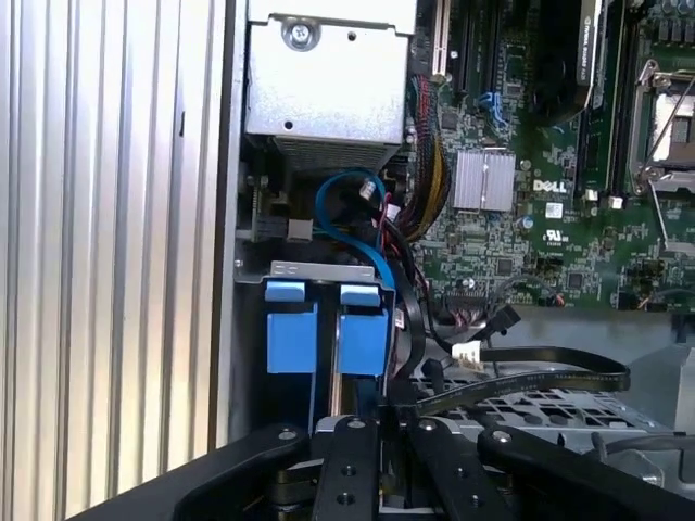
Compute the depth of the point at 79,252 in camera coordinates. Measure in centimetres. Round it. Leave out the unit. 33
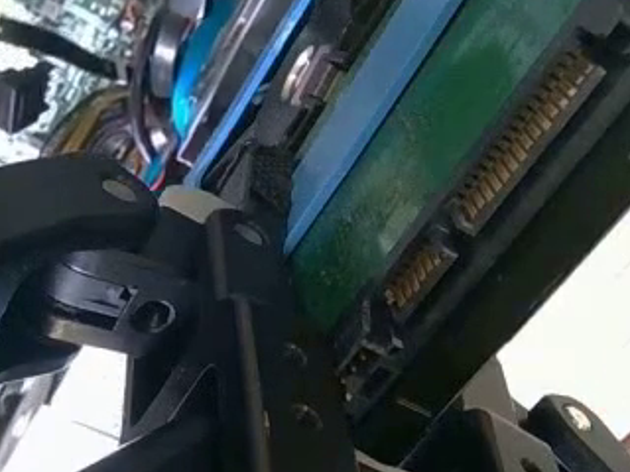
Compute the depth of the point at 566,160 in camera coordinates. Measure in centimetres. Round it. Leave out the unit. 9
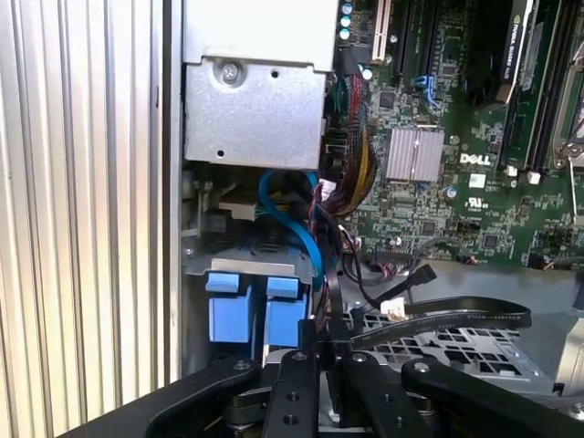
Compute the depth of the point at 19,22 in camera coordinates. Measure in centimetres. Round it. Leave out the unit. 31
